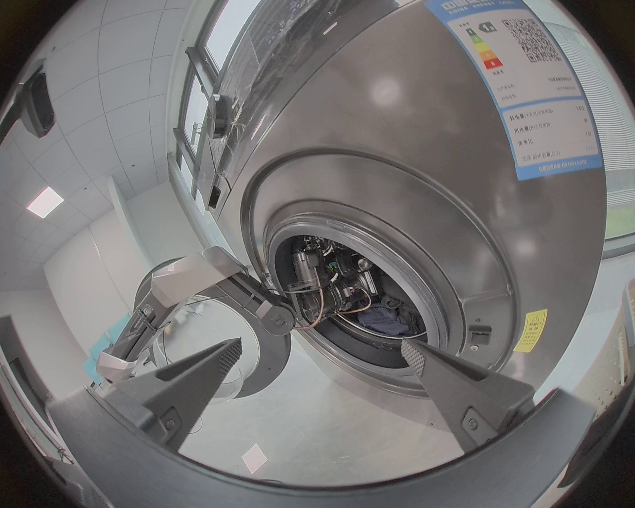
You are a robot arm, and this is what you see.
Input: Give an estimate of the distance between the spot at (232, 186) and the spot at (352, 212). Measure in meters.
Output: 0.207 meters
Input: How much farther off is the spot at (296, 108) than the spot at (378, 130) (meters)?
Output: 0.021 meters
Input: Answer this for the image: the spot at (352, 212) closer to the camera than the spot at (376, 199)?
Output: No
Input: How much is the distance from the spot at (382, 330) to the spot at (186, 232) (meters)?
Output: 4.199 meters
Input: I'm trying to tell which is farther from the camera, the spot at (232, 186) or the spot at (382, 330).
Output: The spot at (382, 330)
Input: How much distance separates the camera from the spot at (186, 232) (meters)?
Output: 3.186 meters
